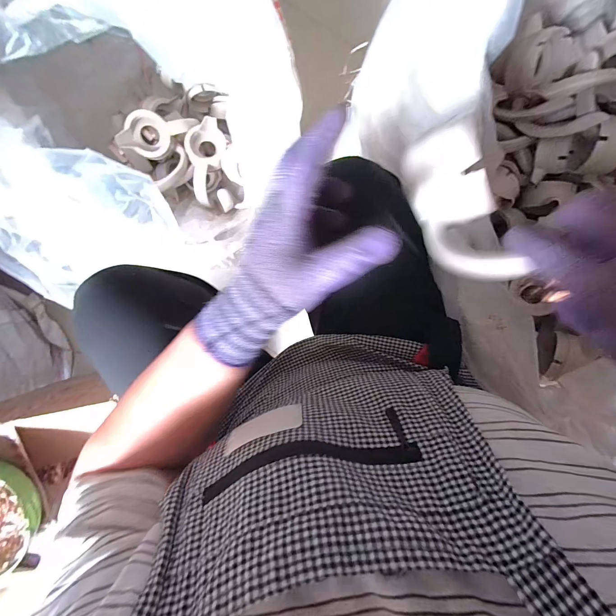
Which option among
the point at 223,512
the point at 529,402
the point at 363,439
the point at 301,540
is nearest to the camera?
the point at 301,540

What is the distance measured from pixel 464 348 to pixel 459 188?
200 millimetres

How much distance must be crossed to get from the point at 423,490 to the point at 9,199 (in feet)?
2.537

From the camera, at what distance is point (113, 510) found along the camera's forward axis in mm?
211

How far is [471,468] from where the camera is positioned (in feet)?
0.588

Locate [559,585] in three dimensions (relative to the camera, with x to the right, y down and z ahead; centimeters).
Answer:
(11.5, 12.6, 13.2)

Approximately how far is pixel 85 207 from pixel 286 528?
2.371 feet

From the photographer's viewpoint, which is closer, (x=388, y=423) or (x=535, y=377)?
(x=388, y=423)

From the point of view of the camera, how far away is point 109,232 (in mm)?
646

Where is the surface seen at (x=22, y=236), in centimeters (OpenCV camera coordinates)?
(-55.4, -13.9, 56.2)

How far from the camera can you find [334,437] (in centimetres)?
21.1

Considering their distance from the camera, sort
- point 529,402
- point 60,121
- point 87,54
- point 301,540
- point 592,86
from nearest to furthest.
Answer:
point 301,540
point 529,402
point 592,86
point 60,121
point 87,54

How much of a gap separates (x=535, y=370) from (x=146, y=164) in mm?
868

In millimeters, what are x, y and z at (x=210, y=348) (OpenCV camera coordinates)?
(-79, 33, 234)

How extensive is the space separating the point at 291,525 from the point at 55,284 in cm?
65.5

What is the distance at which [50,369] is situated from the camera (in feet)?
2.701

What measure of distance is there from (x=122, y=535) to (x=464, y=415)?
0.251 meters

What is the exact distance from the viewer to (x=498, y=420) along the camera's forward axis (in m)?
0.207

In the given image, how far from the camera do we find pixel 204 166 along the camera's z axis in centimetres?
64.6

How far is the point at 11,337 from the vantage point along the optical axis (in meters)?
0.745

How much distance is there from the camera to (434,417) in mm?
215

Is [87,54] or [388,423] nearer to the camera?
[388,423]

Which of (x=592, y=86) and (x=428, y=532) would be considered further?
(x=592, y=86)
